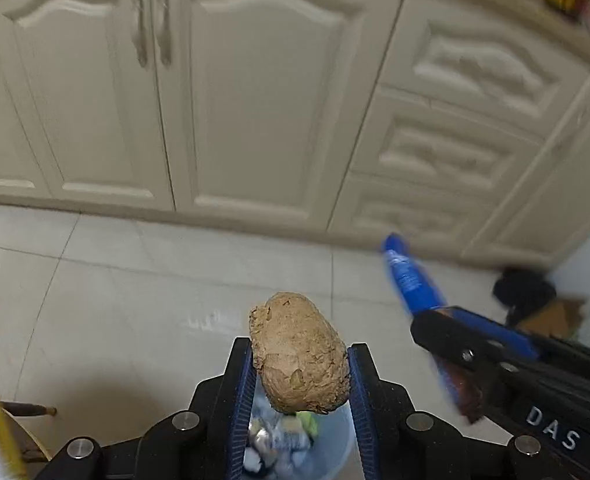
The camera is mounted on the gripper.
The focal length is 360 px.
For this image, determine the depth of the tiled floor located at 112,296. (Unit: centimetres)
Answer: 87.7 centimetres.
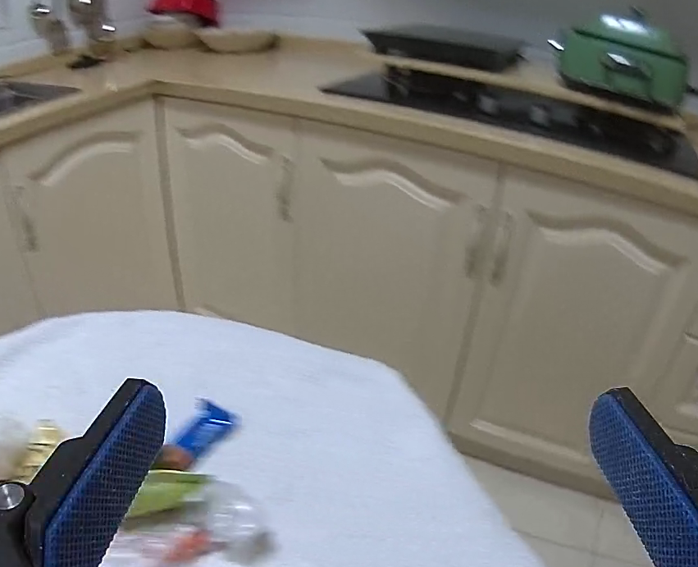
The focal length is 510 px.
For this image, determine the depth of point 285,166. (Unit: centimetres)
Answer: 115.5 centimetres.
